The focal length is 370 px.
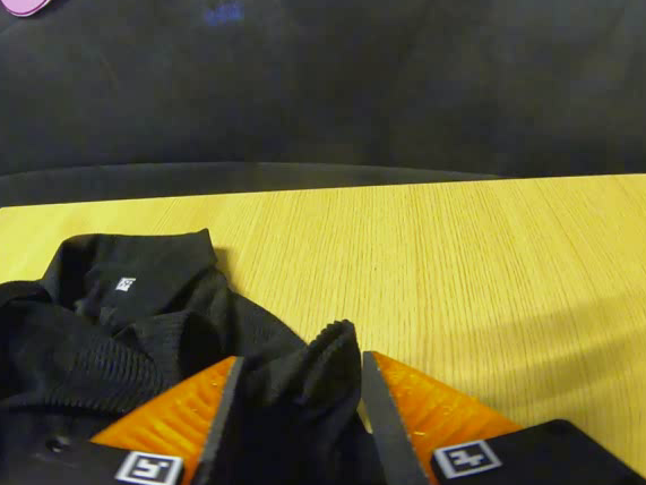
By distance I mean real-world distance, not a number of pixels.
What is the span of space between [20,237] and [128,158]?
0.766ft

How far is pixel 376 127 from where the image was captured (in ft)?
1.308

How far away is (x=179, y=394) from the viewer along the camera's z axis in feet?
0.340

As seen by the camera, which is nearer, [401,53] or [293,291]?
[293,291]

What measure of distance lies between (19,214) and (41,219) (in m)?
0.076

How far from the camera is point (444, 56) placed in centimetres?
32.0

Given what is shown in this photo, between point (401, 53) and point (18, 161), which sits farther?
point (18, 161)

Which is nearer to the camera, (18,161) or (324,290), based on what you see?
(324,290)

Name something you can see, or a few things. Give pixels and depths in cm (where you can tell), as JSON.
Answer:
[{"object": "garment", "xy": [83, 346]}, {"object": "table", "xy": [535, 266], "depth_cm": 21.4}]

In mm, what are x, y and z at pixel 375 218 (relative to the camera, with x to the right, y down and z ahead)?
(40, -21, 281)

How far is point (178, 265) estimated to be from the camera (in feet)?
0.834

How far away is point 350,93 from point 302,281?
0.257m

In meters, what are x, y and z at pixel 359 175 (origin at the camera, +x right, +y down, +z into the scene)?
(0.045, -0.094, 0.449)

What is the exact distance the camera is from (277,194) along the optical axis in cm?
32.8

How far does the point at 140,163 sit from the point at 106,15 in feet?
0.881

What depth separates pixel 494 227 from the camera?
25.1cm

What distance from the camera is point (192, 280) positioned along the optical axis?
24.1cm

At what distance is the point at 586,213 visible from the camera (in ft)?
0.794
